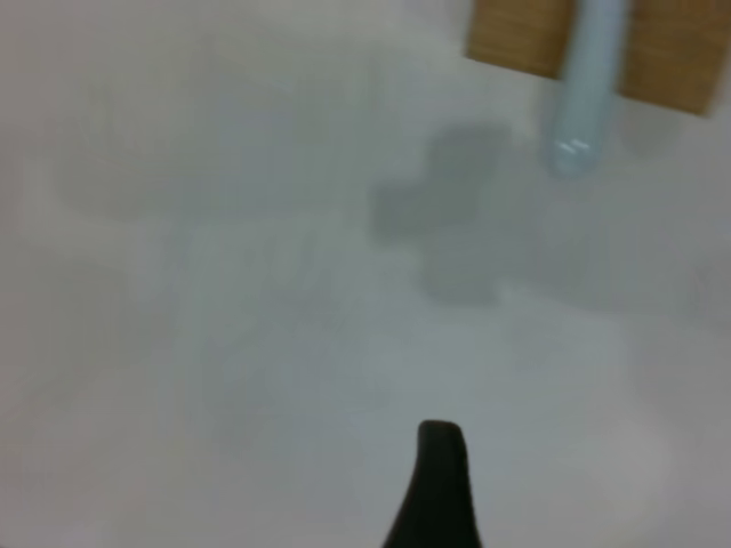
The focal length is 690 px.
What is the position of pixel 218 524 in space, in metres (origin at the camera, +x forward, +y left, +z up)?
(0.300, 0.061, -0.105)

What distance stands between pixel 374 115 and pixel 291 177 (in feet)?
0.115

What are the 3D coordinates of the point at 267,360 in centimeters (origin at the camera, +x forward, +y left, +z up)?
(26.3, 3.5, -3.0)

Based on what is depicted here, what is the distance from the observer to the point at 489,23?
0.191 meters

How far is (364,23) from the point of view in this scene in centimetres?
21.2

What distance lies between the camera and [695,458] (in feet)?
0.824

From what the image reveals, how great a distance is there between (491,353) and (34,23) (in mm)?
190

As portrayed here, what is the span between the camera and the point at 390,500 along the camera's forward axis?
281 mm

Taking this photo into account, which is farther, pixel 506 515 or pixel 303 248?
pixel 506 515

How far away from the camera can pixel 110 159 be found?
0.242 m

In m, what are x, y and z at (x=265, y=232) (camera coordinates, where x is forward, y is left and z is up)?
(0.243, 0.033, 0.017)

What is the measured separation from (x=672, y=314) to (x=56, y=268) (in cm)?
22.0

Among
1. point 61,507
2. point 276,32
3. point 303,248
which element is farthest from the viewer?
point 61,507

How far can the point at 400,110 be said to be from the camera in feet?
0.721

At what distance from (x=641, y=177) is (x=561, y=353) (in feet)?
0.215

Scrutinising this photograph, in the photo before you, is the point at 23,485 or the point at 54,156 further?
the point at 23,485

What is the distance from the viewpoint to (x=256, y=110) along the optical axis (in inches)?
8.94

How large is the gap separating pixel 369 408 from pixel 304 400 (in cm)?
2.5

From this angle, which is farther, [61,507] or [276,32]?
[61,507]

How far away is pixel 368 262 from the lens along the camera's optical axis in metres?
0.242

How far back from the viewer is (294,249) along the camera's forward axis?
0.801 feet

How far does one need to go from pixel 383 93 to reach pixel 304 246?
5.9cm

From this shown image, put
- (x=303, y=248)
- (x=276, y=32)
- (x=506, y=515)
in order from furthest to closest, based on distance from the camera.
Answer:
(x=506, y=515) > (x=303, y=248) > (x=276, y=32)
